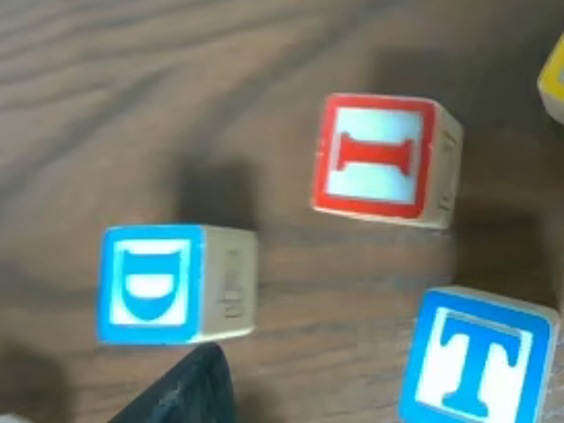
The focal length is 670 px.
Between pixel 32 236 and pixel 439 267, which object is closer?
pixel 439 267

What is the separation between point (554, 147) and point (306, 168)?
0.074 meters

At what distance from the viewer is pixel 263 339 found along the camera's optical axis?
0.674ft

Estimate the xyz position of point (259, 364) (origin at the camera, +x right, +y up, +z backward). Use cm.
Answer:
(-0.5, -4.4, -20.5)

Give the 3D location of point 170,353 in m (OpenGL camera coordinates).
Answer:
(-0.032, -0.043, -0.219)

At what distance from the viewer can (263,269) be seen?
0.683 feet

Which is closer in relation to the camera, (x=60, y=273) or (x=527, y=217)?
(x=527, y=217)

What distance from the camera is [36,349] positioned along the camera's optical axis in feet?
0.790

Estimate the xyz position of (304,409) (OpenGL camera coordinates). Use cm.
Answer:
(0.8, -5.6, -19.7)

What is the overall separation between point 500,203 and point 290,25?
88 mm

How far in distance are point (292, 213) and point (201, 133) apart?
0.042 meters

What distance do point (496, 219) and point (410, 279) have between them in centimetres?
3.0

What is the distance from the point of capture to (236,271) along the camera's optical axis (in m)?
0.198

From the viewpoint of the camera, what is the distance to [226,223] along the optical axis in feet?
0.706

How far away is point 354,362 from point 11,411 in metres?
0.118

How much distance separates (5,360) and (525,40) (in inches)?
7.70

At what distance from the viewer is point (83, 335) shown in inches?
9.18

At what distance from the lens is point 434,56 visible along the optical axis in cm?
19.1

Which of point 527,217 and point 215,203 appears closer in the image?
point 527,217

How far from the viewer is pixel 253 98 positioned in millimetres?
216

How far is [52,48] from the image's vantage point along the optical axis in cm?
25.4

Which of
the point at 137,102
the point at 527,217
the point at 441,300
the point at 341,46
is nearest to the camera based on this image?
the point at 441,300

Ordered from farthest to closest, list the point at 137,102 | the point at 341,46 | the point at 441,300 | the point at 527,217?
1. the point at 137,102
2. the point at 341,46
3. the point at 527,217
4. the point at 441,300
